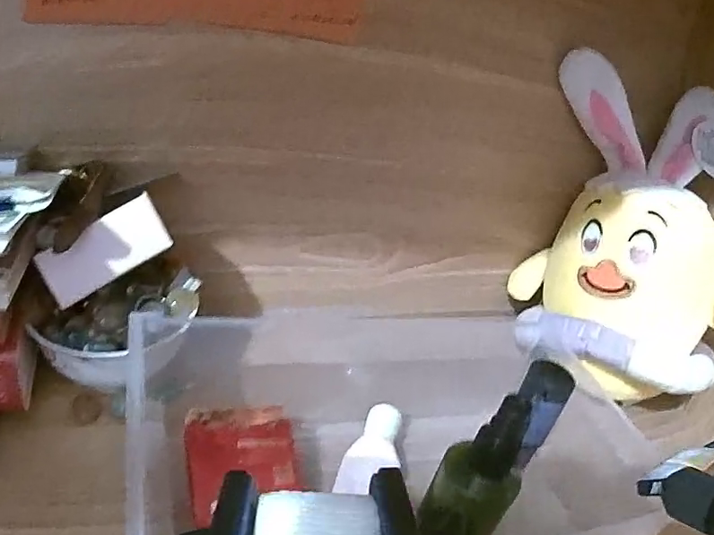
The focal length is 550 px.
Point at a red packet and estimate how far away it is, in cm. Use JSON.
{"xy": [253, 442], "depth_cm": 27.6}
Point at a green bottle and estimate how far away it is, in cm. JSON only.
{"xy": [473, 490], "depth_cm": 24.1}
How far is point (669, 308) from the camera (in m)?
0.334
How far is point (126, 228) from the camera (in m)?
0.279
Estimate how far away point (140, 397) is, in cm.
22.1
